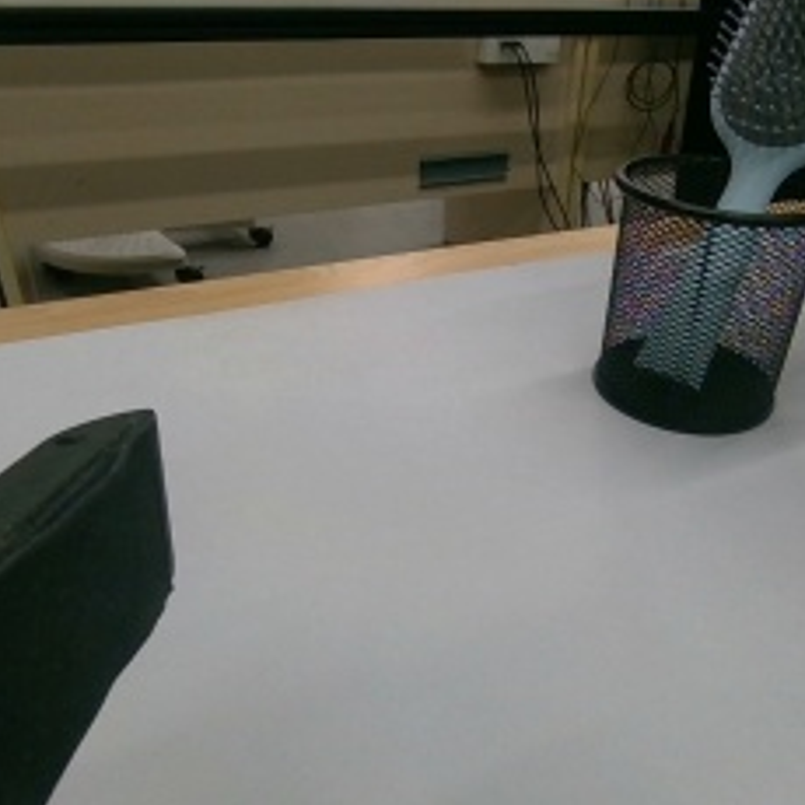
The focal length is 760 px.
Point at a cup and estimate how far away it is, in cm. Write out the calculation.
Pixel: (712, 274)
Endpoints: (614, 278), (796, 314)
Size in pixels = √((796 − 614)² + (314 − 278)²) = 186 px
Real size ≈ 7.4 cm
Depth = focal length × real size ÷ size in pixels = 760 × 7.4 ÷ 186 = 30.2 cm
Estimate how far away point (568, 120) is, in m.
1.630
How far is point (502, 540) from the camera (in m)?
0.263
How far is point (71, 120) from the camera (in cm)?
124.5
